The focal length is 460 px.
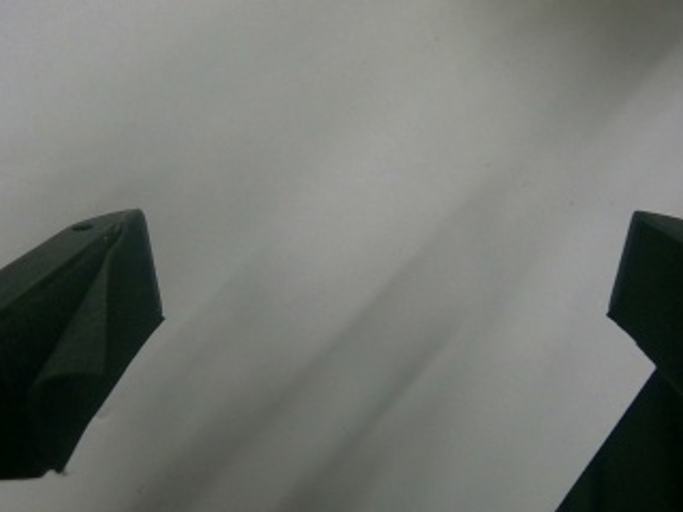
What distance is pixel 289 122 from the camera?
0.131 meters

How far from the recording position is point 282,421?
4.92 inches

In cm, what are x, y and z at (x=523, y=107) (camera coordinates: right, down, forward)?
(5.8, -4.7, 14.3)

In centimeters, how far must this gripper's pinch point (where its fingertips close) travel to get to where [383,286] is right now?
2.8

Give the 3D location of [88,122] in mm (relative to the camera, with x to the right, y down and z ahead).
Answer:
(-65, -34, 122)

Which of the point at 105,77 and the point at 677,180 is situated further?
the point at 677,180

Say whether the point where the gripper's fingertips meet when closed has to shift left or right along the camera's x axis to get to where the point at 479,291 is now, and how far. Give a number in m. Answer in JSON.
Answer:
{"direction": "right", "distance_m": 0.031}

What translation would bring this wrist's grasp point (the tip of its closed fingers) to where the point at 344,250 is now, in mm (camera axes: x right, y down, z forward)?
(-9, 3, 23)

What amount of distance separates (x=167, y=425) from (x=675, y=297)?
116mm

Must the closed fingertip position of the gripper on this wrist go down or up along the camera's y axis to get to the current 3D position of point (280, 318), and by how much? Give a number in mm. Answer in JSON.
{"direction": "down", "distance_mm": 22}

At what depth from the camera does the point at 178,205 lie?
124 millimetres

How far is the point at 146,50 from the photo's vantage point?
0.414ft

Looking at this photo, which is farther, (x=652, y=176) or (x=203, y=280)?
(x=652, y=176)

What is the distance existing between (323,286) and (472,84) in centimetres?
7.7

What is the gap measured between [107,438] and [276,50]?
4.41 inches

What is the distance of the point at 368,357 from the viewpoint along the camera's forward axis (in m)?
0.130

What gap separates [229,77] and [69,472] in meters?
0.109

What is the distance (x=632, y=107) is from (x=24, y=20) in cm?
18.1

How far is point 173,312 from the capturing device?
0.402 ft

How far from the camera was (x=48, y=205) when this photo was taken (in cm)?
12.0

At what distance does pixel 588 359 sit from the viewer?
14.0 cm

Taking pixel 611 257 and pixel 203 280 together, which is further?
pixel 611 257

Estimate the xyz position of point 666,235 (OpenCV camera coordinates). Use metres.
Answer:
(0.055, -0.003, 0.075)

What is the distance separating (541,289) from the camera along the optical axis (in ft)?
0.458

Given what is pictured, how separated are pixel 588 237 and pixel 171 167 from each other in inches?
4.96
